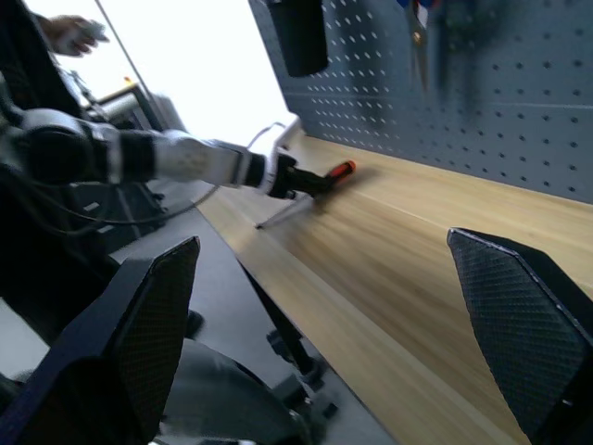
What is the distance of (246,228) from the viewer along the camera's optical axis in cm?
58.8

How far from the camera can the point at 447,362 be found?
0.28m

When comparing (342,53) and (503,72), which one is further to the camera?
(342,53)

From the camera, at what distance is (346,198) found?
54.0cm

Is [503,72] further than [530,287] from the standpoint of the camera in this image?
Yes

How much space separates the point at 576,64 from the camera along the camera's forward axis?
0.976ft

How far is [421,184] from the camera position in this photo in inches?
19.44

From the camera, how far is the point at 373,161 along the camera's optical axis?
60.4 cm

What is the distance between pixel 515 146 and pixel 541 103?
57 millimetres

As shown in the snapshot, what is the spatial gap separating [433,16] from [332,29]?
19.0cm

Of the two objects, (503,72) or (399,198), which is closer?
(503,72)

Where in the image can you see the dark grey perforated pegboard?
[518, 102]

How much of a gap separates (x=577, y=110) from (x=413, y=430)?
301 mm

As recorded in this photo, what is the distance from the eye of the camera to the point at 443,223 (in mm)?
409

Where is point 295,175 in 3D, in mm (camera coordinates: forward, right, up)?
(526, 4, 67)

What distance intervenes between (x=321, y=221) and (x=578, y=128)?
0.990ft

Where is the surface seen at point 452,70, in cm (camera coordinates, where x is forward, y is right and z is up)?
(40.0, 17.7, 16.8)

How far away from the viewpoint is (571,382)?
6.0 centimetres
